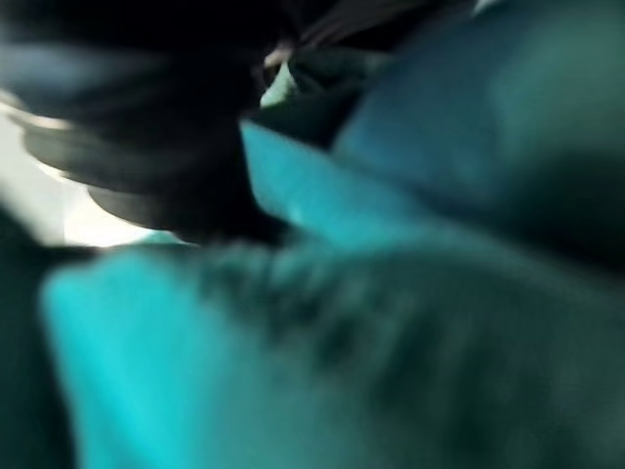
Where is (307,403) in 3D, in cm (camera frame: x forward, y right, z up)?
(4.2, 0.1, -2.1)

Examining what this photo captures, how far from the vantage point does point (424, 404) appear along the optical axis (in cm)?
4.1

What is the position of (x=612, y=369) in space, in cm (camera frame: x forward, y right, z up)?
(2.2, 2.3, -0.9)

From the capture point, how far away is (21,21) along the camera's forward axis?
0.067 m

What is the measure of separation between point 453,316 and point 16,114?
7.7cm

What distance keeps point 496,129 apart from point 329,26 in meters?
0.065

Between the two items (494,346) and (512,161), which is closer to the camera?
(494,346)

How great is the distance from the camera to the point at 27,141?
68mm

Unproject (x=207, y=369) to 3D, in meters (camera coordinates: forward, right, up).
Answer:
(0.040, -0.012, -0.016)

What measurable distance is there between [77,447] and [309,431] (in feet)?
0.104

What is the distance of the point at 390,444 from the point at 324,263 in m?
0.026

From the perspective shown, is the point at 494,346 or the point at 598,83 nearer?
the point at 494,346

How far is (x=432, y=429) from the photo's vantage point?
0.131 ft

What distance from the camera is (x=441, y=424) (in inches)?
1.57

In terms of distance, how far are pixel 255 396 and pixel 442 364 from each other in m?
0.023

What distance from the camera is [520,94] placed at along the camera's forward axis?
52mm

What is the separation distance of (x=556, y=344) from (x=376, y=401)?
0.026 m

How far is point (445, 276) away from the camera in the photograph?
0.028 meters

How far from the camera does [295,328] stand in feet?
0.140

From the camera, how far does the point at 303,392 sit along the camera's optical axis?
0.042m
